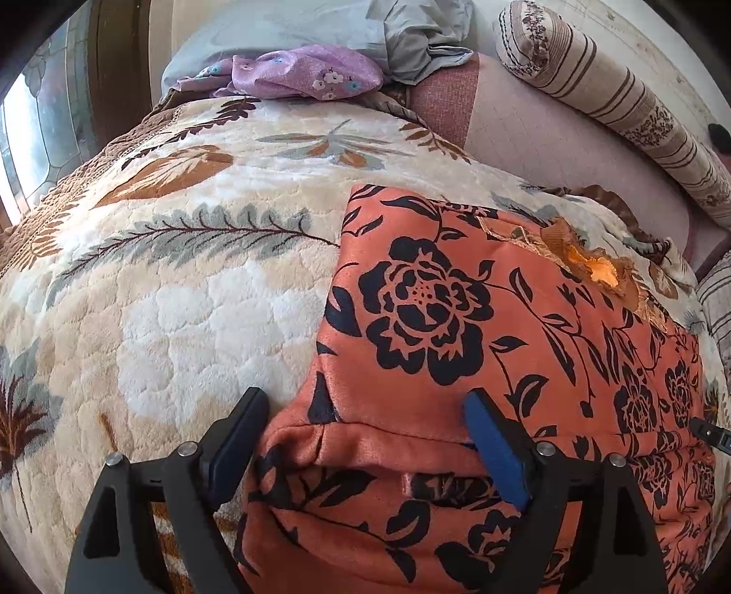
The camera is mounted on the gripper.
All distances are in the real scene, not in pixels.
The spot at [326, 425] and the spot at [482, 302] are ten centimetres apart.
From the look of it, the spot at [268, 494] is seven centimetres from the camera.
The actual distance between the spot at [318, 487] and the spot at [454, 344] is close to eight centimetres.
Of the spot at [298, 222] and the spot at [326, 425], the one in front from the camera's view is the spot at [326, 425].
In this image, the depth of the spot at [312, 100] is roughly thirty-four centimetres.
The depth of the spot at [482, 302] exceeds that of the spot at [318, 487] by six centimetres.
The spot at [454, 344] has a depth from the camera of twelve centimetres.
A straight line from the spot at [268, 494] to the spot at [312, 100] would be forty-five centimetres long.
